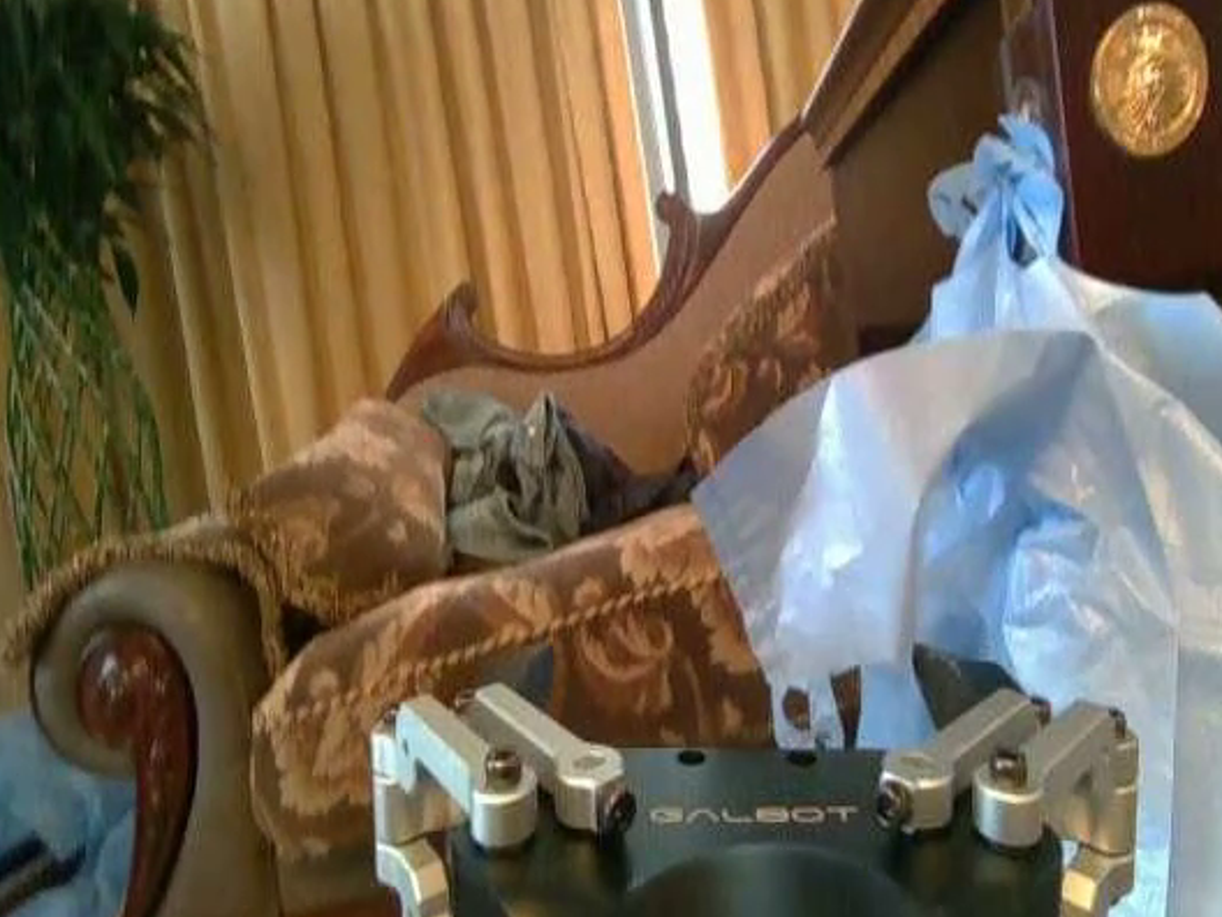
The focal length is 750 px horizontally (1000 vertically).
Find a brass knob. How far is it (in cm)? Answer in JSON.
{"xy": [1149, 77], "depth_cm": 28.9}
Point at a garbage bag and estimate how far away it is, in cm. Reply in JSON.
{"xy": [1144, 547], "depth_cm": 24.9}
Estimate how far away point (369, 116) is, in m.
2.488
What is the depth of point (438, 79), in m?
2.462
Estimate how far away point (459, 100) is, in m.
2.465
